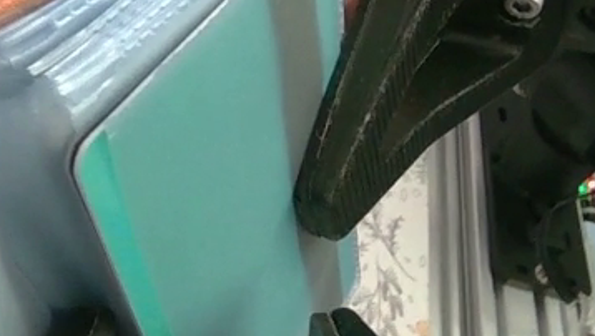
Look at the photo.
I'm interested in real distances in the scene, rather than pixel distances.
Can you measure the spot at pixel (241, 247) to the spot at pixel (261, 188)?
8 millimeters
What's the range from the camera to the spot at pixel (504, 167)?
580 millimeters
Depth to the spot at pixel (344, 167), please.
112 millimeters
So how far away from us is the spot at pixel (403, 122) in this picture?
129 millimeters
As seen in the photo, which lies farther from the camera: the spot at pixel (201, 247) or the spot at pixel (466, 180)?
The spot at pixel (466, 180)
